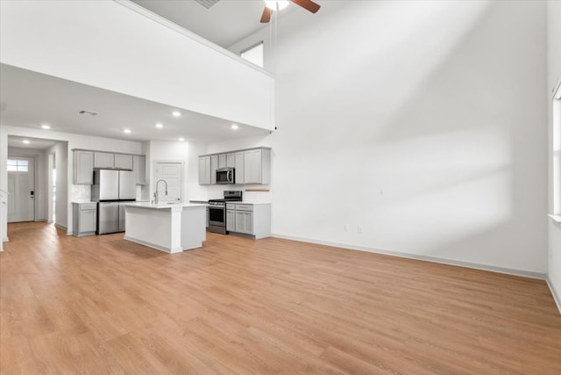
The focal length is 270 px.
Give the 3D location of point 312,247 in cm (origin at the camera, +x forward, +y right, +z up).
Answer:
(567, 66, -124)

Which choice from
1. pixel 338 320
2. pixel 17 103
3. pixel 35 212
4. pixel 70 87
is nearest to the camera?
pixel 338 320

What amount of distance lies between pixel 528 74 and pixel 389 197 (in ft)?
8.31

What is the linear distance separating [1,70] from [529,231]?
23.0 feet

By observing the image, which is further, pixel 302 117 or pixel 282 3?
pixel 302 117

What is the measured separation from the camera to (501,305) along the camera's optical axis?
2836mm

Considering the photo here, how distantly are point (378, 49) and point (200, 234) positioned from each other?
496 cm

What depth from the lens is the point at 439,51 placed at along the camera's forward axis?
175 inches

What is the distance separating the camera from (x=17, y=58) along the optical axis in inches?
124

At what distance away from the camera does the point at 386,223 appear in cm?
500

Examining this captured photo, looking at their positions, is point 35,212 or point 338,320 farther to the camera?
point 35,212

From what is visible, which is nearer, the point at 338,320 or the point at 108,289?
the point at 338,320

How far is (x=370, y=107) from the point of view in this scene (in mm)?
5215

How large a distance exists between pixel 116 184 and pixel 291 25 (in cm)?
621

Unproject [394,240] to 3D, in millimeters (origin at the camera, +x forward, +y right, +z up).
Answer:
(4895, 2045, -940)

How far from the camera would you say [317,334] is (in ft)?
7.45

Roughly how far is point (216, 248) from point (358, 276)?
294cm

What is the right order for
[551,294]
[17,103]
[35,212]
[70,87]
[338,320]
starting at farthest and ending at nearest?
[35,212] → [17,103] → [70,87] → [551,294] → [338,320]

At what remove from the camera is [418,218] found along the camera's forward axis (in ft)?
15.2

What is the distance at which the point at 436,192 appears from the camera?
445 centimetres

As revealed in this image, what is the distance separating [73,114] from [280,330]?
5.69m

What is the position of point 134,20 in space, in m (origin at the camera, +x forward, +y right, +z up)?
(4.10, -2.18, 2.49)

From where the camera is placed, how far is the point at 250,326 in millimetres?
2393
